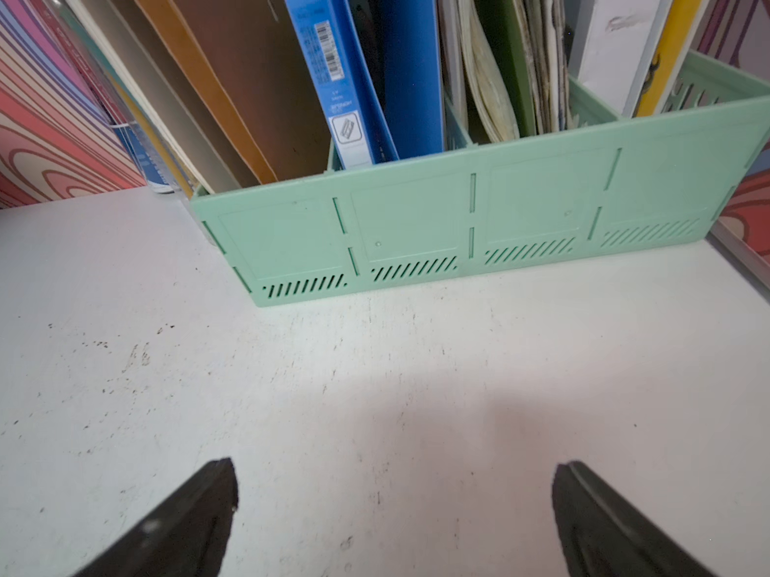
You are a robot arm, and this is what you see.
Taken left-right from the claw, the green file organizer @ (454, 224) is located 3.0 cm right.
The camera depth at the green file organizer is 20.9 cm.
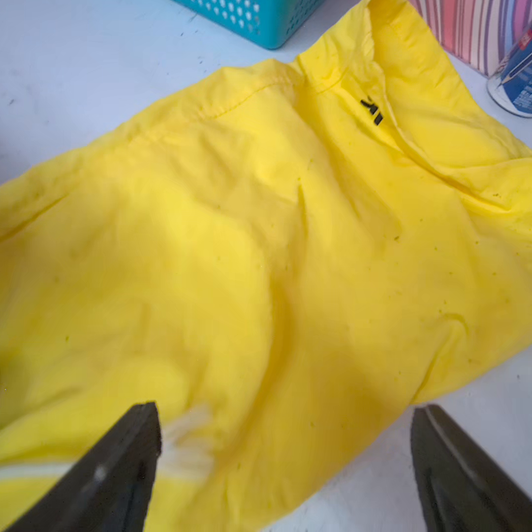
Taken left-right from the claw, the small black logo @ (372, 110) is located 6.7 cm right.
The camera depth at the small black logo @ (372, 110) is 30.4 cm.
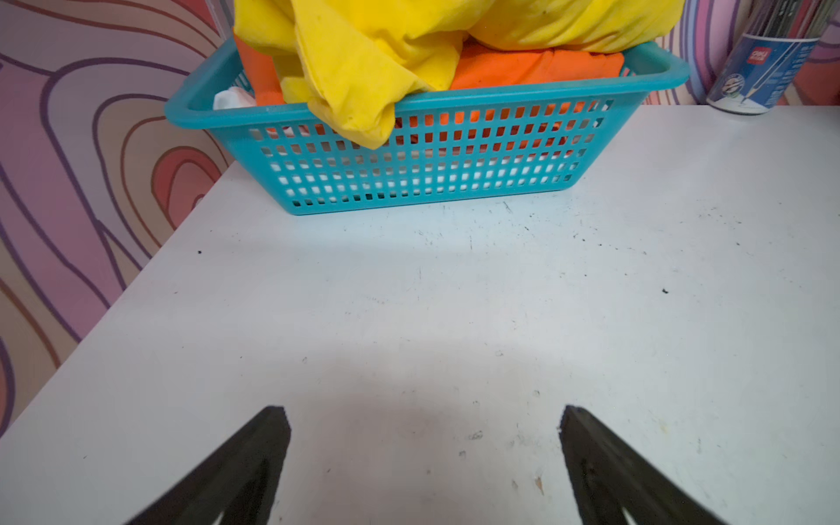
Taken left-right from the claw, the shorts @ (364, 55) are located 2.7 cm left.
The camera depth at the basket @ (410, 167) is 23.5 cm.
